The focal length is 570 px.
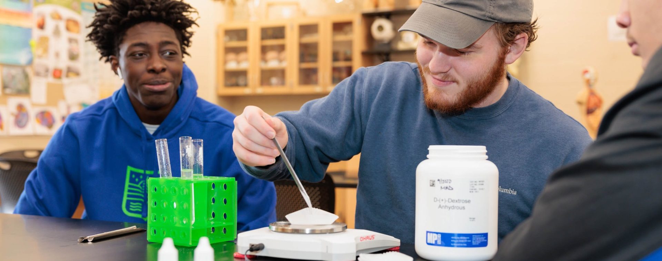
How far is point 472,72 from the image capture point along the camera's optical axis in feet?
4.03

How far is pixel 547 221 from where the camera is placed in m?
0.54

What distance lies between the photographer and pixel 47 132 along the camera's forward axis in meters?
3.85

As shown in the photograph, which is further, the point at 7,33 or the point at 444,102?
the point at 7,33

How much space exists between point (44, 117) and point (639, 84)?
13.1 ft

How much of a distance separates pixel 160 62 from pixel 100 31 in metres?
0.25

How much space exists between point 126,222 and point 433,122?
71 centimetres

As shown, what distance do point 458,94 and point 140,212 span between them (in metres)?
0.95

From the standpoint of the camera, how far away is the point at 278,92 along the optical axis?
5285mm

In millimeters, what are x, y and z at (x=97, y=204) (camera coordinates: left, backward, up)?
(671, -1625, -212)

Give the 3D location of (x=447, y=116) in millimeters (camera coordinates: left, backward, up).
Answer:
(-264, -1282, 32)

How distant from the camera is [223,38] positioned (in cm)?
555

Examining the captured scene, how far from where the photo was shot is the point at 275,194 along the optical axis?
5.41ft

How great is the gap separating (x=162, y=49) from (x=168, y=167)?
31.5 inches

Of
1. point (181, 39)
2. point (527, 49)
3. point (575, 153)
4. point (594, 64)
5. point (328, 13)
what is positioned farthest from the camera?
point (328, 13)

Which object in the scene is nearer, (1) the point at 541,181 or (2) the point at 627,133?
(2) the point at 627,133

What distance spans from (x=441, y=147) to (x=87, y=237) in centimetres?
64

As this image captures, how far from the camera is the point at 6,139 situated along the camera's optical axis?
360 centimetres

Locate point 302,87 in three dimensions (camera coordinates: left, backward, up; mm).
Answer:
(264, -5195, 397)

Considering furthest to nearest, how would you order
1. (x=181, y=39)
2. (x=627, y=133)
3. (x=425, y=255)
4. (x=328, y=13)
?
(x=328, y=13) → (x=181, y=39) → (x=425, y=255) → (x=627, y=133)

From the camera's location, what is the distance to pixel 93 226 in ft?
3.79

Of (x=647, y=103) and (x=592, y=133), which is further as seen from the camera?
(x=592, y=133)

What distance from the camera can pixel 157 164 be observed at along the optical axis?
165cm
